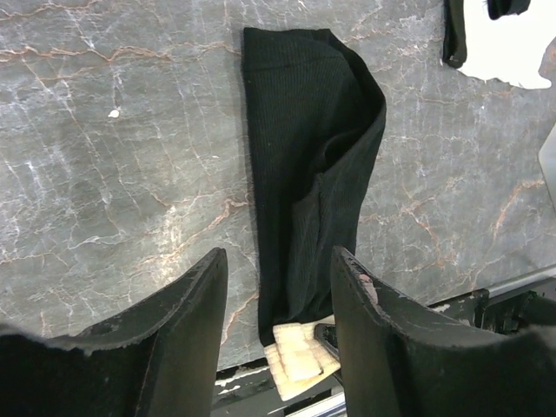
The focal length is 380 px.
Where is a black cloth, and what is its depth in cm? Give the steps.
Position in the image: (314, 93)
Opposite edges: (310, 31), (328, 314)
Size in pixels = √((328 - 310)² + (314 - 31)²) = 284 px
Physical size ≈ 19.2 cm
Depth = focal length × physical size / size in pixels = 380 × 19.2 / 284 = 25.7 cm
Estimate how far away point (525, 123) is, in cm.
41.6
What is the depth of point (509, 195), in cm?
42.1
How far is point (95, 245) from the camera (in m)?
0.192
